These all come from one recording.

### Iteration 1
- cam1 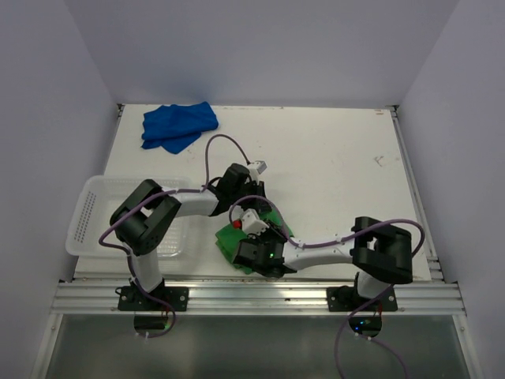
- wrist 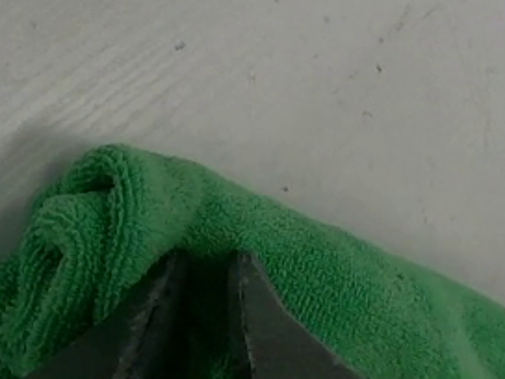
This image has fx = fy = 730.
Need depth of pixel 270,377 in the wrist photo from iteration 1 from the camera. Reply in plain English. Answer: Relative to the camera, pixel 270,377 in the wrist photo from iteration 1 sits at a depth of 8.5 cm.

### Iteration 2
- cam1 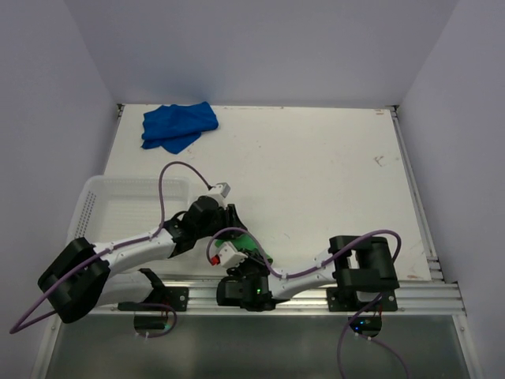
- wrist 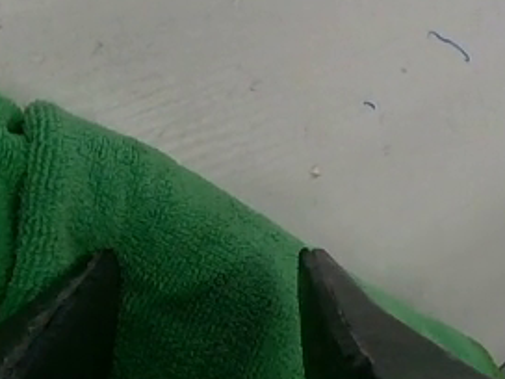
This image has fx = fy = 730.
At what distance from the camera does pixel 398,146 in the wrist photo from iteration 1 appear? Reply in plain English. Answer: As far as I can tell, pixel 398,146 in the wrist photo from iteration 1 is 21.5 cm from the camera.
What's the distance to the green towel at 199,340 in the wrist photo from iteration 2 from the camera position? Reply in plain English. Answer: The range from the camera to the green towel at 199,340 in the wrist photo from iteration 2 is 15.8 cm.
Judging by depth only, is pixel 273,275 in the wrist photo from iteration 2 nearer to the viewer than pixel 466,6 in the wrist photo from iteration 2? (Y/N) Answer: Y
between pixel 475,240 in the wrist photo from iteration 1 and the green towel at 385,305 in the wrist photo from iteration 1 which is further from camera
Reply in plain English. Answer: Of the two, pixel 475,240 in the wrist photo from iteration 1 and the green towel at 385,305 in the wrist photo from iteration 1, the farther is pixel 475,240 in the wrist photo from iteration 1.
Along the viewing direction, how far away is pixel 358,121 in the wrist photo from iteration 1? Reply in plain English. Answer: The image puts pixel 358,121 in the wrist photo from iteration 1 at a depth of 20.3 cm.
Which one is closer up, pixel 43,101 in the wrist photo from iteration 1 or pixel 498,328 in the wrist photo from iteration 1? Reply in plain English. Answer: Out of pixel 43,101 in the wrist photo from iteration 1 and pixel 498,328 in the wrist photo from iteration 1, closest to the camera is pixel 43,101 in the wrist photo from iteration 1.
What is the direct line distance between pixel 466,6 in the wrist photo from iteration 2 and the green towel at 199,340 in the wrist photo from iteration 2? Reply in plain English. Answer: Between pixel 466,6 in the wrist photo from iteration 2 and the green towel at 199,340 in the wrist photo from iteration 2, the distance is 16.9 cm.
